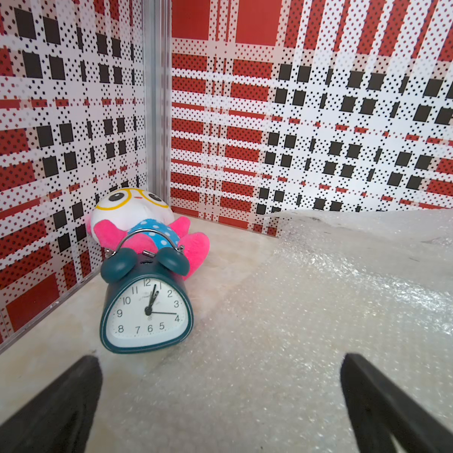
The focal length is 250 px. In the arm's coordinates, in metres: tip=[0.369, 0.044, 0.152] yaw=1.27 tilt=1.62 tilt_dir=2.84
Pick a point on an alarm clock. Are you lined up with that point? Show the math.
Alarm clock: pixel (146, 314)
Going straight down, the gripper lands: below the picture
Gap right in the picture ~ -0.059 m
Gap up in the picture ~ 0.124 m
Picture right, in the arm's axes = (cos(yaw), sin(yaw)) = (cos(1.27), sin(1.27)) = (0.296, 0.955)
Picture up, in the arm's axes = (-sin(yaw), cos(yaw)) = (-0.955, 0.296)
Move = gap right * picture right + gap up * picture up = -0.059 * (0.296, 0.955) + 0.124 * (-0.955, 0.296) = (-0.136, -0.020) m
Target = tip + move = (0.369, 0.044) + (-0.136, -0.020) = (0.233, 0.024) m
Distance to move = sqrt((-0.136)**2 + (-0.020)**2) = 0.137 m
Lined up (within 0.02 m)? 0.137 >= 0.02, so no
